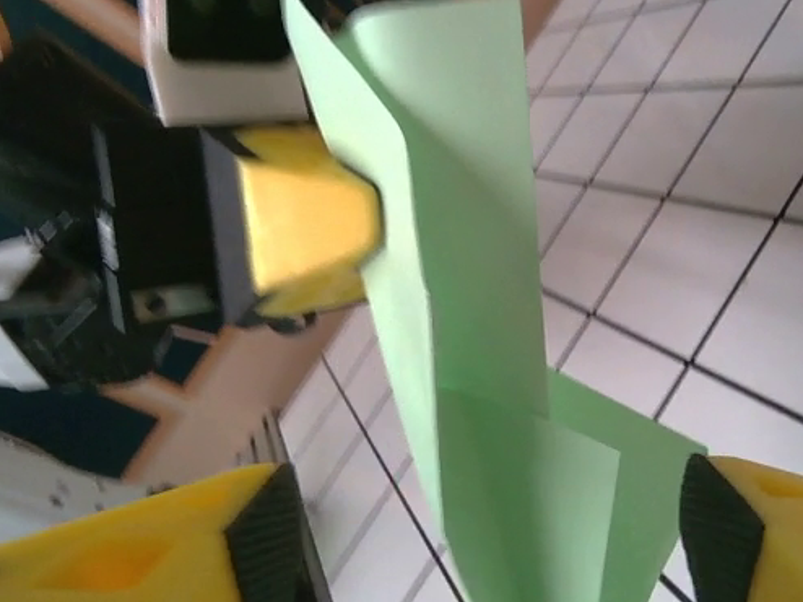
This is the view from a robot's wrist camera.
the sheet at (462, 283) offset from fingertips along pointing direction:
2.4 inches
